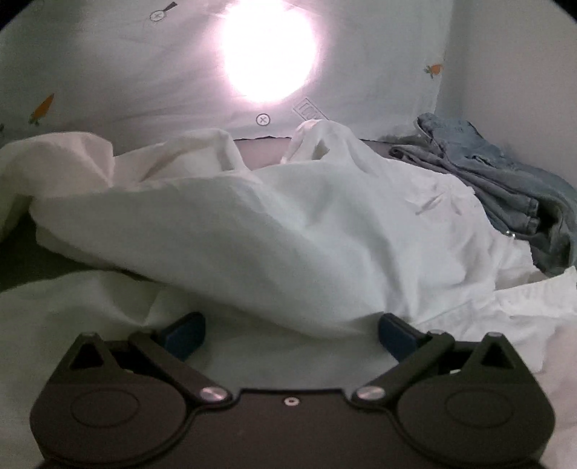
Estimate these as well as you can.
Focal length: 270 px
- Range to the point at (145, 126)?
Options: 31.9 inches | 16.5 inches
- 16.5 inches
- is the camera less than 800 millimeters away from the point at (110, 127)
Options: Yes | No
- Yes
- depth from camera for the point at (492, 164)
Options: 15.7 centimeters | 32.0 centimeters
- 32.0 centimeters
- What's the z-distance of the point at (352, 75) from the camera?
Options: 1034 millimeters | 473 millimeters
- 473 millimeters
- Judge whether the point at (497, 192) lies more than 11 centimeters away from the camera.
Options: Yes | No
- Yes
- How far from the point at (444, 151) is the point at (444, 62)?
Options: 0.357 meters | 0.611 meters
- 0.357 meters
